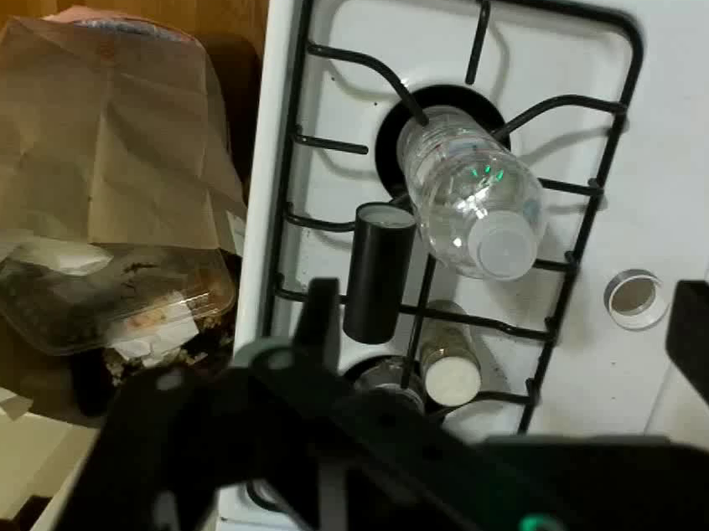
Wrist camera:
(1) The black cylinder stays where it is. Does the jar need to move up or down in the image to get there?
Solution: up
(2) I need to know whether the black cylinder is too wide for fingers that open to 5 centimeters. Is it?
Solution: no
